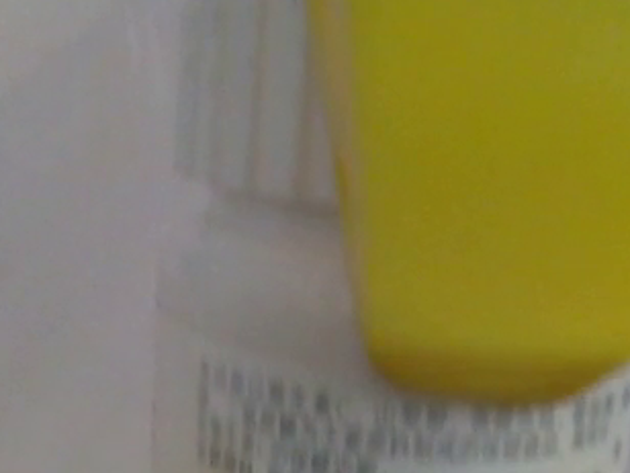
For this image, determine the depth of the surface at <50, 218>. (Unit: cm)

37.5 cm

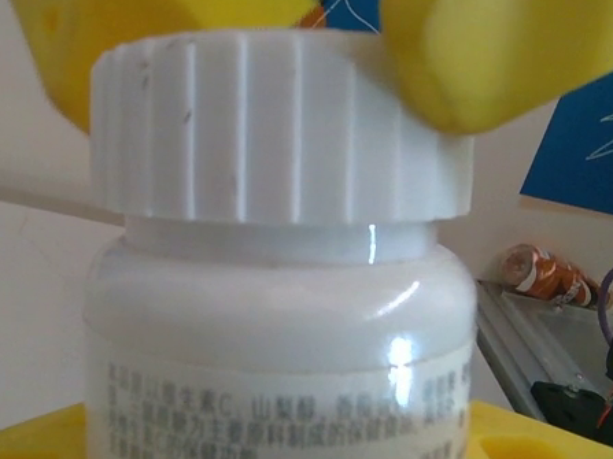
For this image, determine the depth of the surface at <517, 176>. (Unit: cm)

67.0 cm

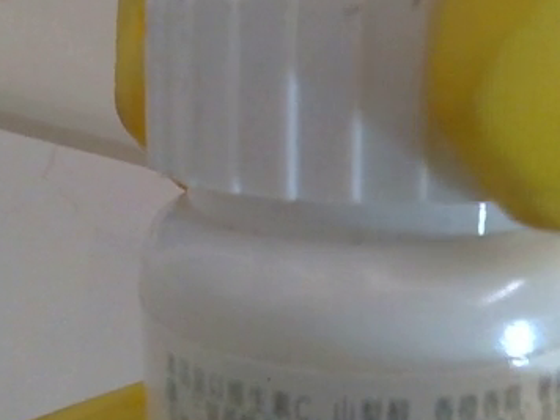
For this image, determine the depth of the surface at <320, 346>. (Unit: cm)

4.9 cm

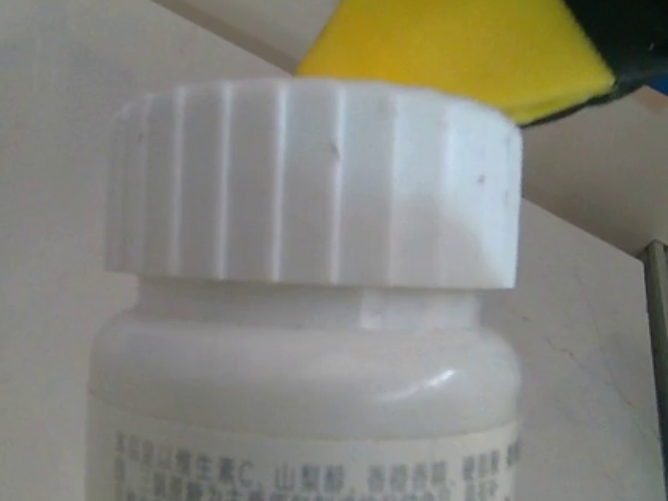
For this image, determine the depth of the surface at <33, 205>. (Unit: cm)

37.4 cm

